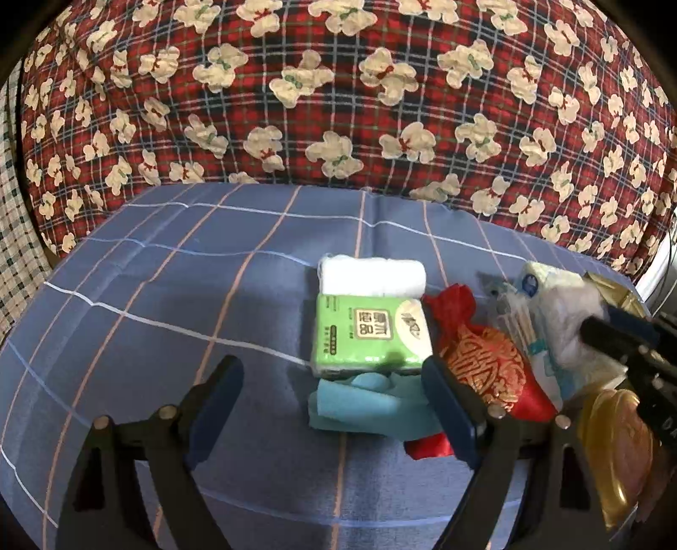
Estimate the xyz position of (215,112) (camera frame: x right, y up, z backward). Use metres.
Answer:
(-0.157, 0.239, -0.264)

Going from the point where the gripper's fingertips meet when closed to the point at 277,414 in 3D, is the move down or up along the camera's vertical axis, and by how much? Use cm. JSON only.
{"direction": "down", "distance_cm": 3.4}

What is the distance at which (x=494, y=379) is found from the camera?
0.352 ft

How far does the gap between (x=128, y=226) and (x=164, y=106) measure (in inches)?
7.36

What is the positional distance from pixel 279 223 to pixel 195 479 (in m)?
0.245

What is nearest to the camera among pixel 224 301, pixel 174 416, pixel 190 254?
pixel 174 416

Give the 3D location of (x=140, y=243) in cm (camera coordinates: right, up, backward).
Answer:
(-21.2, 5.1, -22.7)

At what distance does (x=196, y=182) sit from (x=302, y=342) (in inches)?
13.62

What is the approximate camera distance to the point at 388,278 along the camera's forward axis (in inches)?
7.12

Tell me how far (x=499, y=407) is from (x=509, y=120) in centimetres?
36.7

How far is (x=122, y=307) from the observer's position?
16.3cm

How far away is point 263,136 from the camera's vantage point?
0.295 metres

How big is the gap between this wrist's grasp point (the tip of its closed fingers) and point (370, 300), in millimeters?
49

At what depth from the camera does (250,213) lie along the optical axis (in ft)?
0.927

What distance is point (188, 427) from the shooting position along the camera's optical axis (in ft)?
0.198

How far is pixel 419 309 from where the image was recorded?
16.0 cm

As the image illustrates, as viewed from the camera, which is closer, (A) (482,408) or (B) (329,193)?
(A) (482,408)

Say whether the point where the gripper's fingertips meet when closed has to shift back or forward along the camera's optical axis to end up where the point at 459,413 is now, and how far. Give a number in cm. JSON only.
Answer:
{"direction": "back", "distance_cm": 5.9}

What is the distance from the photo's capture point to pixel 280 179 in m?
0.351

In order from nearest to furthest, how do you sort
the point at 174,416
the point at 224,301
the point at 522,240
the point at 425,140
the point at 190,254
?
the point at 174,416
the point at 224,301
the point at 190,254
the point at 425,140
the point at 522,240

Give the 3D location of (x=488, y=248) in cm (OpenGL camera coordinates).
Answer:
(20.6, 5.4, -29.0)

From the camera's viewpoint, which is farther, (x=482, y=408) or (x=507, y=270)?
(x=507, y=270)

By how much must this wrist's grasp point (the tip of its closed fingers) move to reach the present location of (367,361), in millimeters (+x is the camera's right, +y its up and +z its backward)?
(20, -4, -4)

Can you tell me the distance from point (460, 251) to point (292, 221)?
19.6 centimetres

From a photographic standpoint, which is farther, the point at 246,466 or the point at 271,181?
the point at 271,181

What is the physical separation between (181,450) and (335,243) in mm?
218

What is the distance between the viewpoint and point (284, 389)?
0.456 feet
